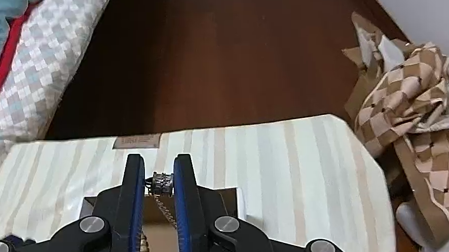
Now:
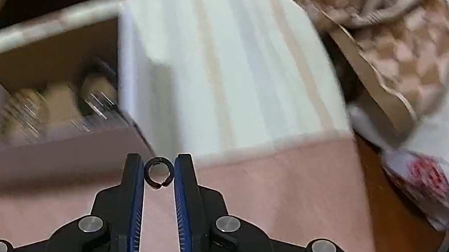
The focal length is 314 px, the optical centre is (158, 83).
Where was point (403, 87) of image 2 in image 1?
out of view
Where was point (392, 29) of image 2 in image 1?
out of view
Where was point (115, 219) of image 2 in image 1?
on the gripper
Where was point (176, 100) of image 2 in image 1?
out of view
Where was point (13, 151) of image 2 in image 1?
out of view
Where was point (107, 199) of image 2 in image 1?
on the gripper
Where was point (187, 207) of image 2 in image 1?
on the gripper
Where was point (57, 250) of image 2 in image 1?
on the gripper
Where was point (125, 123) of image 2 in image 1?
out of view
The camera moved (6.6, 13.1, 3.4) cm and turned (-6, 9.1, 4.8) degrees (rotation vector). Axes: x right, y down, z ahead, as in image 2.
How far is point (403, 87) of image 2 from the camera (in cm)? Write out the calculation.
In image 1: out of view, so can't triangulate
Depth by eye ~ 44.6 cm
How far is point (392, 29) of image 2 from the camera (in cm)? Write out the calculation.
In image 1: out of view, so can't triangulate
Depth by eye ~ 52.3 cm
